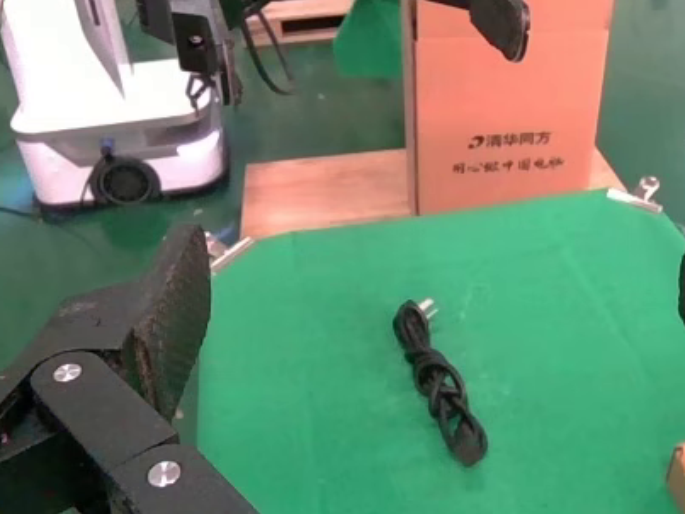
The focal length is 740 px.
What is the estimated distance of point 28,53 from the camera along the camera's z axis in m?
2.102

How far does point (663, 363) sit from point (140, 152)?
72.14 inches

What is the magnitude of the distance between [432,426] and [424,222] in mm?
339

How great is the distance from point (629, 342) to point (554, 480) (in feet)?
0.655

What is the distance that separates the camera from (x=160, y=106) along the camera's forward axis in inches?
86.69

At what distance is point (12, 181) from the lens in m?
2.523

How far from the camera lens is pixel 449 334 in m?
0.802

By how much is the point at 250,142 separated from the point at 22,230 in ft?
2.482

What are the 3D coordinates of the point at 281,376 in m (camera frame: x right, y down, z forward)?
(-0.060, 0.121, 0.770)

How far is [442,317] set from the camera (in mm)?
823

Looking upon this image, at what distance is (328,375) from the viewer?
2.520ft

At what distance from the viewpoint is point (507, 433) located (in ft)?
2.272

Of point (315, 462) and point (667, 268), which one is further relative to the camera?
point (667, 268)

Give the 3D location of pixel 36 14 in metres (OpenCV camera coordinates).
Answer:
(-0.829, -0.662, 2.044)

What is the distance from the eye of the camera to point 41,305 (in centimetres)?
201.2

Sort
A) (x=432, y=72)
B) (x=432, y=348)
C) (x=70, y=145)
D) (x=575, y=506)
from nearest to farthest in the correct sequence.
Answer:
(x=575, y=506) < (x=432, y=348) < (x=432, y=72) < (x=70, y=145)

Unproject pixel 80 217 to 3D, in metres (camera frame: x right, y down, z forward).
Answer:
(-0.791, -0.125, 2.324)

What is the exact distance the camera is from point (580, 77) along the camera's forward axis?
1.447m

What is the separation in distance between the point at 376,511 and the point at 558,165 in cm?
113.8

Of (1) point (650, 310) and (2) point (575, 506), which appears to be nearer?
(2) point (575, 506)

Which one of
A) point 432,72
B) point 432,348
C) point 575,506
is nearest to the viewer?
point 575,506

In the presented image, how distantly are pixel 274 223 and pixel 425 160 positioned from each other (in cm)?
64.3

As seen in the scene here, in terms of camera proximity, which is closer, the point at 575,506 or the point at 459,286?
the point at 575,506
